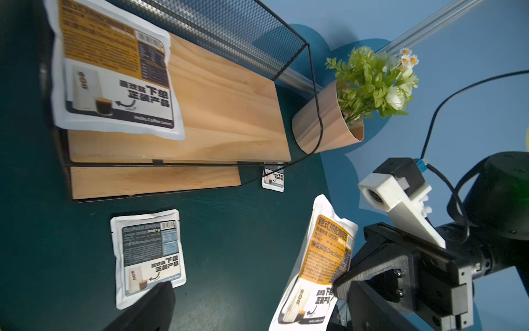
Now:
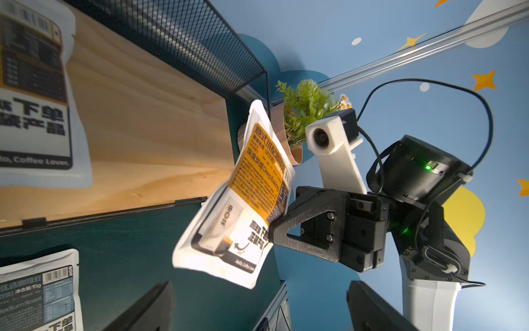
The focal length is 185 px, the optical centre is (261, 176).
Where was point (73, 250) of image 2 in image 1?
[176, 210]
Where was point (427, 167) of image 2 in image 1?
moved
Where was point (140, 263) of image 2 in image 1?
[218, 227]
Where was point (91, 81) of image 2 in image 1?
[180, 74]
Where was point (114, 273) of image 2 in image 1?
[201, 232]
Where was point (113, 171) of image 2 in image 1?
[196, 133]
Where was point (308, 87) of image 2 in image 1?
[361, 54]
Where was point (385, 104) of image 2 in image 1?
[476, 51]
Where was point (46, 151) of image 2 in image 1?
[161, 116]
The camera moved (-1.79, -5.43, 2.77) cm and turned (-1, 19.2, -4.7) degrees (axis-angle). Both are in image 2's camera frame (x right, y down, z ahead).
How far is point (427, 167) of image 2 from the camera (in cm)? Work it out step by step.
Match in image 1: it moved, so can't triangulate
Depth by eye ~ 19.6 cm
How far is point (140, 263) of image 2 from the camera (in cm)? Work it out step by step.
Match in image 1: (218, 227)
Lens distortion: small, but non-square pixels can throw off triangulation
Depth by eye ~ 31.0 cm
